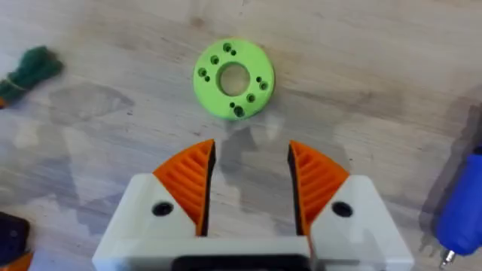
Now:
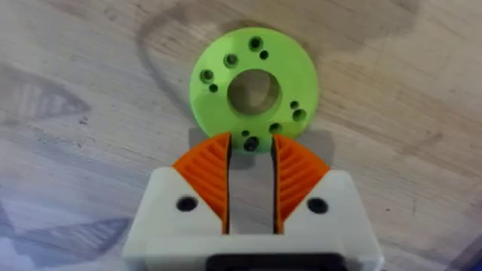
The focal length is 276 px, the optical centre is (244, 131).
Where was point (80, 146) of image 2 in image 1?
[127, 130]
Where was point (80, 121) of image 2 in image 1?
[127, 113]
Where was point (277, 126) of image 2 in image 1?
[252, 96]
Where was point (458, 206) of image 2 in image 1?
[408, 151]
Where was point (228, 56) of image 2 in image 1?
[212, 57]
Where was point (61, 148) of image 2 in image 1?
[115, 133]
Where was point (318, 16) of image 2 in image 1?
[267, 29]
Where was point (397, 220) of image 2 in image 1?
[361, 168]
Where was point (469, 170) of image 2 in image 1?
[405, 119]
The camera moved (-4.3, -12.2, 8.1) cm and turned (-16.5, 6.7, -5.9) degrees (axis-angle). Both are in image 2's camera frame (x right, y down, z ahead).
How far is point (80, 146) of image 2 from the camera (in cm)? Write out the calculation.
Same point in image 1: (127, 130)
Lens distortion: small
With the camera's turn undone = (127, 130) rotated by (16.5, -6.7, 5.9) degrees = (84, 30)
Shift in y = 30 − 146 = -116 px
Pixels from centre = 30 − 131 = -101 px
Depth = (focal length × move down − pixels from centre × move ahead) ÷ shift = (276 × (-12.2) − (-101) × 8.1) ÷ (-116) = (-3367.2 − (-818.1)) ÷ (-116) = -2549.1 ÷ (-116) = 22.0 cm
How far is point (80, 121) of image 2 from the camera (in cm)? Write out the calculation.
Same point in image 1: (127, 113)
Lens distortion: small
With the camera's turn undone = (127, 113) rotated by (16.5, -6.7, 5.9) degrees = (83, 10)
Shift in y = 10 − 121 = -111 px
Pixels from centre = 10 − 131 = -121 px
Depth = (focal length × move down − pixels from centre × move ahead) ÷ shift = (276 × (-12.2) − (-121) × 8.1) ÷ (-111) = (-3367.2 − (-980.1)) ÷ (-111) = -2387.1 ÷ (-111) = 21.5 cm
